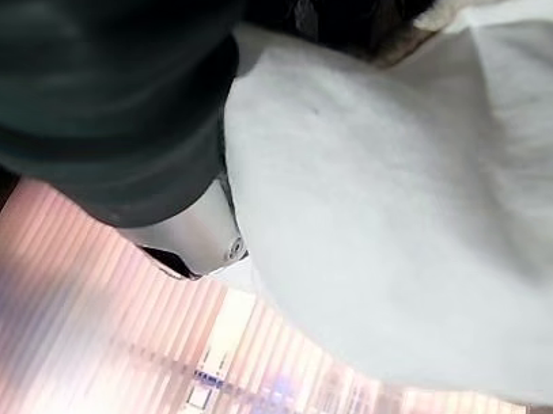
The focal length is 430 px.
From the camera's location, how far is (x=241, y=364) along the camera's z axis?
1652 millimetres

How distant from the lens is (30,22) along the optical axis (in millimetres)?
106

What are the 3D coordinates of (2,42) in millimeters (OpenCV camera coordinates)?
(-69, -42, 111)

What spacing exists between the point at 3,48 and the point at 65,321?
77.67 inches

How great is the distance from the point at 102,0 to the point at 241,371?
1.681 metres

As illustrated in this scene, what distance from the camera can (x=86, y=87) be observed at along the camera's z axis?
12.1cm

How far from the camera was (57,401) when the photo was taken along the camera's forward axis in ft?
5.531

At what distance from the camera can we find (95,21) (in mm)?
110

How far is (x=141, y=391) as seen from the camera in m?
1.658

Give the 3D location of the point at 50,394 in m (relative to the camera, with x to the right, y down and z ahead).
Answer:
(-0.890, 0.741, 1.701)

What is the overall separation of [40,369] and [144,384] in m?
0.456

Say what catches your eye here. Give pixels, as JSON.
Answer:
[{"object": "cloth", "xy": [481, 221]}]

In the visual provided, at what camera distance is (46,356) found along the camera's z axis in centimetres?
177.2

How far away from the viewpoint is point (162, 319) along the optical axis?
1771 mm
